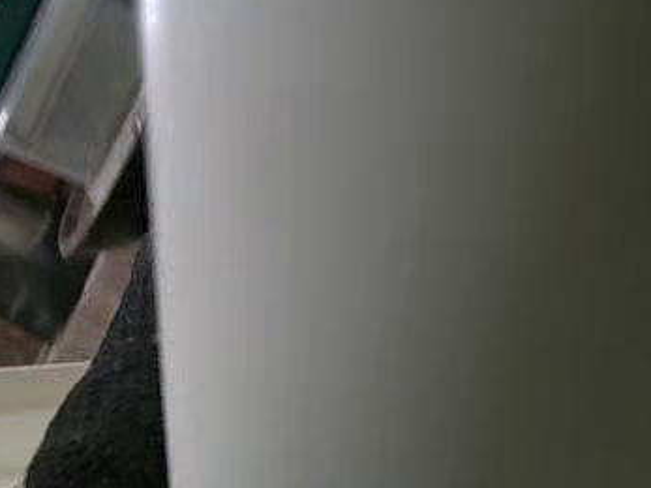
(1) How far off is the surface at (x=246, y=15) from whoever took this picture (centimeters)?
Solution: Approx. 5.8 centimeters
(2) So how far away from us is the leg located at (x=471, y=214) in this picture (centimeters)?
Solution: Approx. 5.2 centimeters
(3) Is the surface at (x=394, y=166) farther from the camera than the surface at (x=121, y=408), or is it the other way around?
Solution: The surface at (x=121, y=408)
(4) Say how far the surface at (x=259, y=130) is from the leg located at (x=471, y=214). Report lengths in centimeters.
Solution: Approx. 1.8 centimeters
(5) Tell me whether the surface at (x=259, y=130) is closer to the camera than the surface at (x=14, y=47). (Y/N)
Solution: Y
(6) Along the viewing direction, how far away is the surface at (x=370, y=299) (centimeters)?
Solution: Approx. 5.6 centimeters
